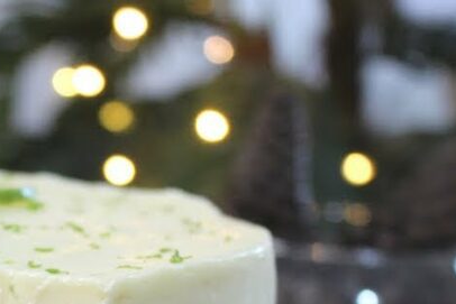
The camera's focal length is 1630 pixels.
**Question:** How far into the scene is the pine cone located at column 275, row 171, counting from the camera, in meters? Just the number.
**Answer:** 0.631

